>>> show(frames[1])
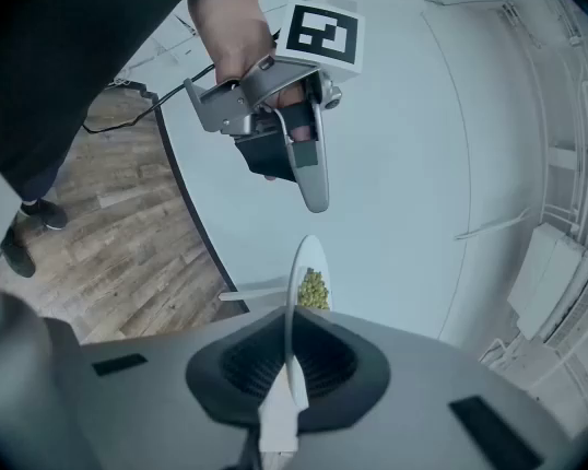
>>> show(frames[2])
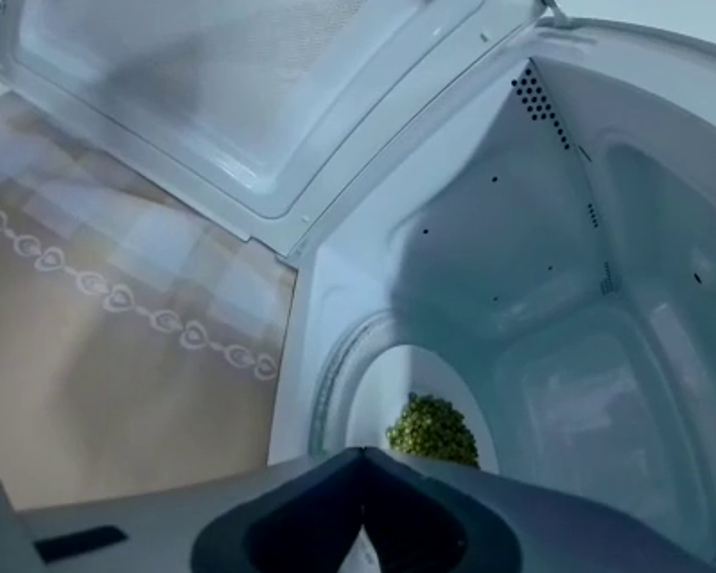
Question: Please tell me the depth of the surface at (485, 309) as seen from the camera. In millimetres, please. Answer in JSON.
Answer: {"result_mm": 268}

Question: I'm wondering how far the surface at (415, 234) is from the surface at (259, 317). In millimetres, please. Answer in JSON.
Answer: {"result_mm": 124}

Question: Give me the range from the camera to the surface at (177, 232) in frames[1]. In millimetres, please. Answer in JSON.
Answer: {"result_mm": 1085}

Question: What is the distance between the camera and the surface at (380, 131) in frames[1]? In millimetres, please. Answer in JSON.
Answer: {"result_mm": 821}

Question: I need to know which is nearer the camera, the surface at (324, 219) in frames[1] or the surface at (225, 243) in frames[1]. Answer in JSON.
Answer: {"result": "surface at (324, 219) in frames[1]"}

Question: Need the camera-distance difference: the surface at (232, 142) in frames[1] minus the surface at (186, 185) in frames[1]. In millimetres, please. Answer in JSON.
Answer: {"result_mm": -168}

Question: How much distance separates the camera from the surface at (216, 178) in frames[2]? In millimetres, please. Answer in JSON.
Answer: {"result_mm": 173}

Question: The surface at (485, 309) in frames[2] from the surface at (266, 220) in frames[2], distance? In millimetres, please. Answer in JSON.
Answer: {"result_mm": 226}

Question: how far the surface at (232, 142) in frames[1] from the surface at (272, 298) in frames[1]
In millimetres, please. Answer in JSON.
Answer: {"result_mm": 1279}

